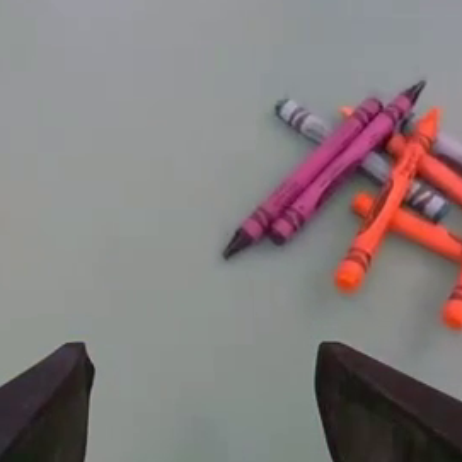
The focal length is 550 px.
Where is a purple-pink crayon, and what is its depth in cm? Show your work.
Pixel: (254, 227)
Edge pixels: (224, 258), (377, 100)
Span in pixels = √((377 - 224)² + (258 - 100)²) = 220 px
True span ≈ 9.3 cm
Distance = focal length · true span / span in pixels = 550 · 9.3 / 220 = 23.2 cm
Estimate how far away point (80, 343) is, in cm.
20.7
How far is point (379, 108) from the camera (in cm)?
22.8
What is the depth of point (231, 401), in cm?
19.5
